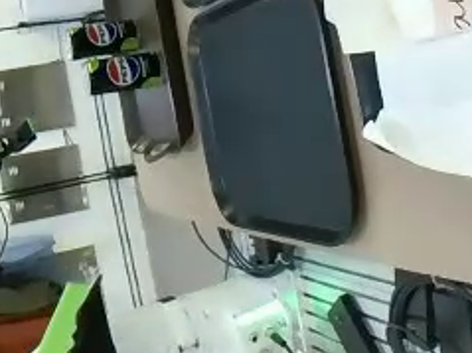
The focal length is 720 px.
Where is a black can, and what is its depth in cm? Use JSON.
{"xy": [97, 40], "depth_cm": 109.3}
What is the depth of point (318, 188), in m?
0.69
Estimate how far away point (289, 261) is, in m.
1.11
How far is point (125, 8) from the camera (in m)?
1.16
